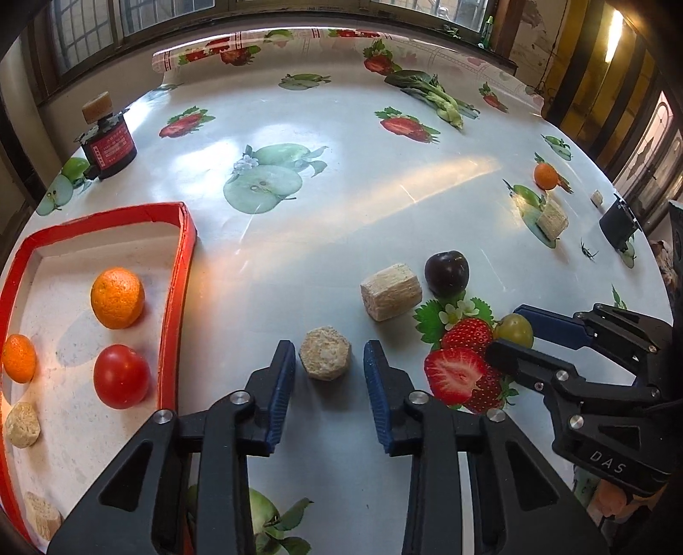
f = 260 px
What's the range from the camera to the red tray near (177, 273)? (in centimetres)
About 11.5cm
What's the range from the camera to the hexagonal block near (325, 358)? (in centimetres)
About 11.0cm
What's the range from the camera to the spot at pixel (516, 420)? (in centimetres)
About 11.1cm
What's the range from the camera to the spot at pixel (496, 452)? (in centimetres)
About 4.9cm
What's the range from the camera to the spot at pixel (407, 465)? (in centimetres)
About 10.2cm
